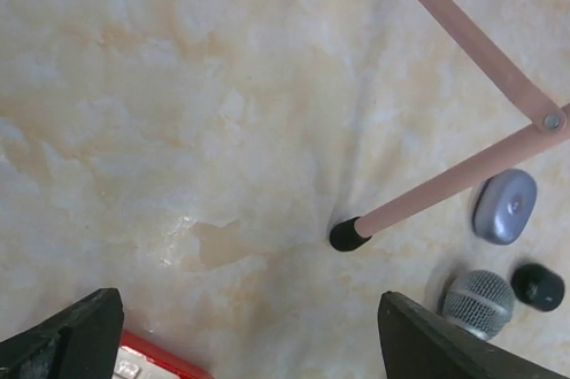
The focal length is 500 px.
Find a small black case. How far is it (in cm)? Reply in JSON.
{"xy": [539, 287], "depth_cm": 44.2}
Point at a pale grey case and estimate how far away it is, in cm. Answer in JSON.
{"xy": [505, 203], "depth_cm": 39.0}
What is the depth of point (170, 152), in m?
0.268
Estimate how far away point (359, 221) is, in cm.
31.1
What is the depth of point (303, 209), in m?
0.321
